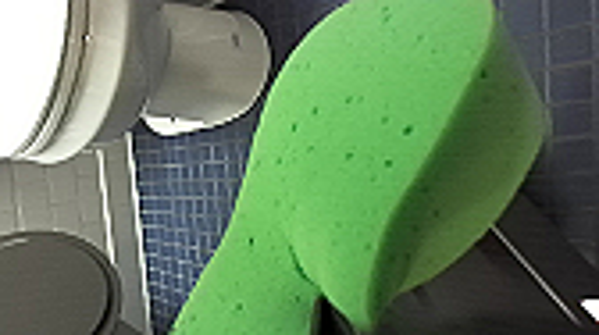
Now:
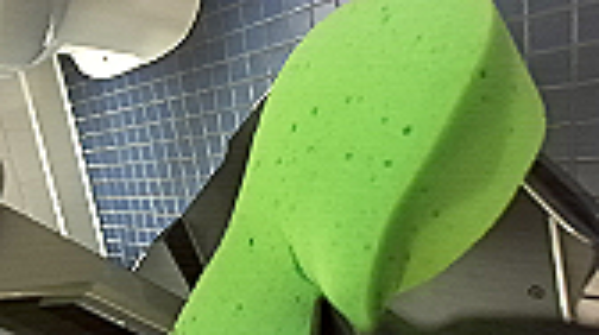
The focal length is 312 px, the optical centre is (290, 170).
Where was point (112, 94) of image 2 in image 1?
[172, 149]
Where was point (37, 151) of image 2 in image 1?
[100, 197]
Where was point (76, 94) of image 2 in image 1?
[140, 145]
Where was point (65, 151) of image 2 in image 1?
[124, 196]
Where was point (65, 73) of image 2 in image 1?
[133, 125]
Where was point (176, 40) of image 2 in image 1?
[237, 112]
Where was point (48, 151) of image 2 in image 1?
[109, 196]
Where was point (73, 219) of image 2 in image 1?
[123, 260]
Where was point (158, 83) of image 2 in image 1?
[218, 146]
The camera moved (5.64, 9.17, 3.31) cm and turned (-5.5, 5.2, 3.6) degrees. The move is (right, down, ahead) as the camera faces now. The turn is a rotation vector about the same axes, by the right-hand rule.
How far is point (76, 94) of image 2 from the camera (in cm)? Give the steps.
Match in image 1: (140, 145)
Lens distortion: small
Without the rotation = (140, 145) rotated by (5.5, -5.2, -3.6) degrees = (99, 124)
Parallax in y = 124 - 94 = 30 px
Pixels from centre = 124 - 170 = -46 px
Depth = (focal length · move down - pixels from centre · move ahead) / parallax = (312 · 9.17 - (-46) · 3.31) / 30 = (2861.04 - (-152.26)) / 30 = 3013.3 / 30 = 100.4 cm
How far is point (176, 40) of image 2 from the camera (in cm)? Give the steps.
Match in image 1: (237, 112)
Lens distortion: small
Without the rotation = (237, 112) rotated by (5.5, -5.2, -3.6) degrees = (201, 83)
Parallax in y = 83 - 40 = 43 px
Pixels from centre = 83 - 170 = -87 px
Depth = (focal length · move down - pixels from centre · move ahead) / parallax = (312 · 9.17 - (-87) · 3.31) / 43 = (2861.04 - (-287.97)) / 43 = 3149.01 / 43 = 73.2 cm
